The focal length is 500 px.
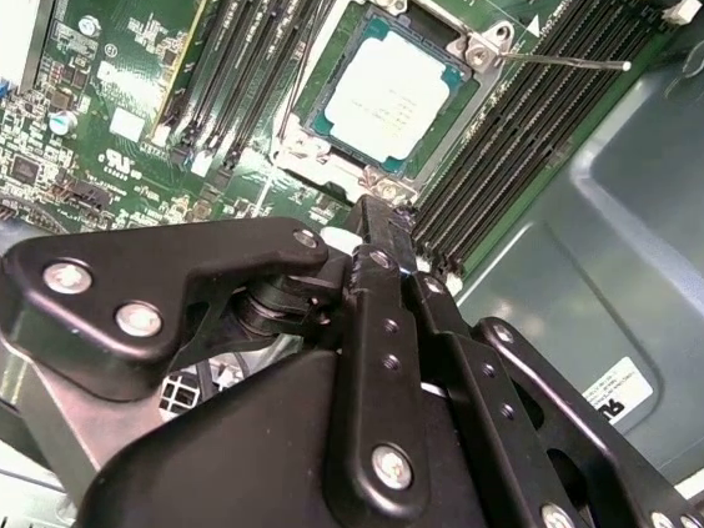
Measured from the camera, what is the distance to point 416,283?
12.9 cm

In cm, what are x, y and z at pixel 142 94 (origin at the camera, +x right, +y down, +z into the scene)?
(-9.2, -7.4, 21.2)

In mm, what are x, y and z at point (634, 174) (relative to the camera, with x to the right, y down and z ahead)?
(115, -37, 201)

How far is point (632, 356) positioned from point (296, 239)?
12.2 cm

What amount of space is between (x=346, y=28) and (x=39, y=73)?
0.436 feet

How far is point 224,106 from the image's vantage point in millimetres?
213

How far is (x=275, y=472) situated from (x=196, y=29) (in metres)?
0.163

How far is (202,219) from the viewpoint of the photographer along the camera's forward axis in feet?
0.807

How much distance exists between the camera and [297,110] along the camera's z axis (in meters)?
0.216

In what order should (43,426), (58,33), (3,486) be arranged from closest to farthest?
1. (43,426)
2. (58,33)
3. (3,486)

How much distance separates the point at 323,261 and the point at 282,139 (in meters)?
0.123

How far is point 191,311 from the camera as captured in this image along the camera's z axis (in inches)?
3.64

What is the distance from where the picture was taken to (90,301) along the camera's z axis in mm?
66

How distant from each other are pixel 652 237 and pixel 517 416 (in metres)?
0.127

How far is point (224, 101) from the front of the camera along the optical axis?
0.696ft

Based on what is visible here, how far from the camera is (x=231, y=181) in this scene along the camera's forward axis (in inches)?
9.27

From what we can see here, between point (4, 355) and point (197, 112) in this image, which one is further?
point (197, 112)

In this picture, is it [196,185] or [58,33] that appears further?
[196,185]

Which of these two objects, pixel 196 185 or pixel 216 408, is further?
pixel 196 185

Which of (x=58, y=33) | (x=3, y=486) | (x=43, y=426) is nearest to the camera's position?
(x=43, y=426)

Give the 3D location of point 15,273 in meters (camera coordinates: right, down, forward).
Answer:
(-0.044, 0.001, 0.063)

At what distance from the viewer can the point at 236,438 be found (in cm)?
6.3

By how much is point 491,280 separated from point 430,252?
35 millimetres
